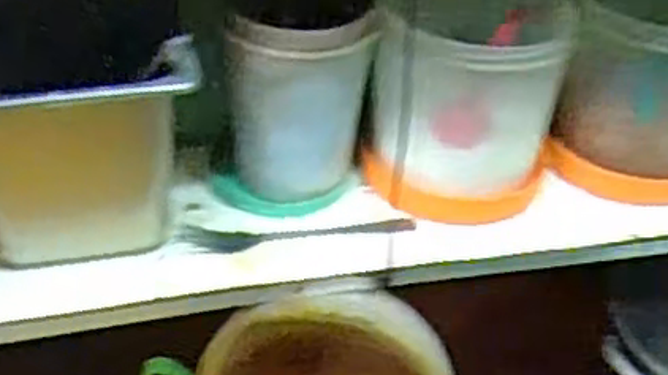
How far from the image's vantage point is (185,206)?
70.2 cm

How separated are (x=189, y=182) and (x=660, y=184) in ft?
1.155

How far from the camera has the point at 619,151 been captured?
2.418ft

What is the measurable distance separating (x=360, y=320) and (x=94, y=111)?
0.226 m

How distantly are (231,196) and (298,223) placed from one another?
0.174ft

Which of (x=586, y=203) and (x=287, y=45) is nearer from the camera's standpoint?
(x=287, y=45)

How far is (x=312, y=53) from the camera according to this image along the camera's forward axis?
632mm

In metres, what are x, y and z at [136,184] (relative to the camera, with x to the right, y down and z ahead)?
(-0.128, -0.002, 0.636)

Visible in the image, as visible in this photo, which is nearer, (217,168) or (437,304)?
(217,168)

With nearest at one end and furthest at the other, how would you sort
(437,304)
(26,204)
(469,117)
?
1. (26,204)
2. (469,117)
3. (437,304)

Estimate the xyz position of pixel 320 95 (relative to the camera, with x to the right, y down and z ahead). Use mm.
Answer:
(-9, -61, 654)

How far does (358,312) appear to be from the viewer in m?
0.672

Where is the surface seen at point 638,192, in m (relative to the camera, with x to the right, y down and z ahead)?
(0.229, 0.004, 0.743)

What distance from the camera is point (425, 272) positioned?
2.261ft

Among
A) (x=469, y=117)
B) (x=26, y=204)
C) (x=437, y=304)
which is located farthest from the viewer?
(x=437, y=304)

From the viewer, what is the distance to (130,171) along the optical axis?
0.631m

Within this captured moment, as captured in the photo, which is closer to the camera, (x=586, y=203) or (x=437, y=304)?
(x=586, y=203)

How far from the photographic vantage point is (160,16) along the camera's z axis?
672 mm

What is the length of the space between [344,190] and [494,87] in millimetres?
132

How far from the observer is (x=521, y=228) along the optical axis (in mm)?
718

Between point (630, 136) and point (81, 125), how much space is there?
396 mm

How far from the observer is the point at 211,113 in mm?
702

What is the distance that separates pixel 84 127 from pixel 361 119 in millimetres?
203
